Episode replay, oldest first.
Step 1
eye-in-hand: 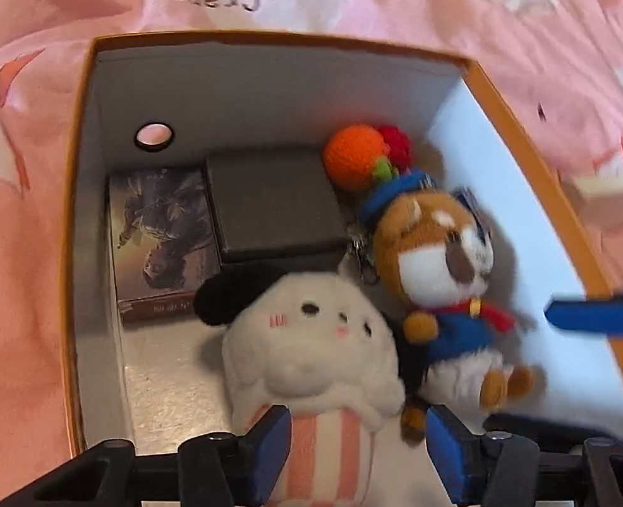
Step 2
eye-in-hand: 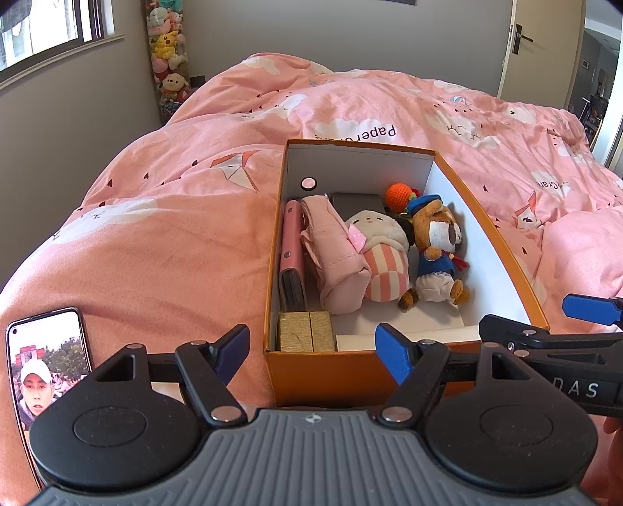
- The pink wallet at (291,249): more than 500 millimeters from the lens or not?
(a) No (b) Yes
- a
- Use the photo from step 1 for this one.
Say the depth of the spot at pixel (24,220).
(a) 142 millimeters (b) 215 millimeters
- b
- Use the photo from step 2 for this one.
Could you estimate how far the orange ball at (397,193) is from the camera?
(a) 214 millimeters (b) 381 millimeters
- b
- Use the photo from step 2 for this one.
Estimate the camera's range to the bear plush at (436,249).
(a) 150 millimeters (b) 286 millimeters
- b
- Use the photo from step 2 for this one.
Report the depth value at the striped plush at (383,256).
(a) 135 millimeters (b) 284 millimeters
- b
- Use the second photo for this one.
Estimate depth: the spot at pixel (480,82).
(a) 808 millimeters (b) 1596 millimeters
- b
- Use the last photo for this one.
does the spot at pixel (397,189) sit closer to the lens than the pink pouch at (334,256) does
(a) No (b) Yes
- a
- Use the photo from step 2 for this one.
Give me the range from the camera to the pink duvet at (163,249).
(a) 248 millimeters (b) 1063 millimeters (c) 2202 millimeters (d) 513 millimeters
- a
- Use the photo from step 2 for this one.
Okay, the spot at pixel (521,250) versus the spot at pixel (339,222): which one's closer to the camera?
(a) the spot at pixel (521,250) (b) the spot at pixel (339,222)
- b
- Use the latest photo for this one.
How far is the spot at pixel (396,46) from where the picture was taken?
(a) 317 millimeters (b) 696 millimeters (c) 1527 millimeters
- c
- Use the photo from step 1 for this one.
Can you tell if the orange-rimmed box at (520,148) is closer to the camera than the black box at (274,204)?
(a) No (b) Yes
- b
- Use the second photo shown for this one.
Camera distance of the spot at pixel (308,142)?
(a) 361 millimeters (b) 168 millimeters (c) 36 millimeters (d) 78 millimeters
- a
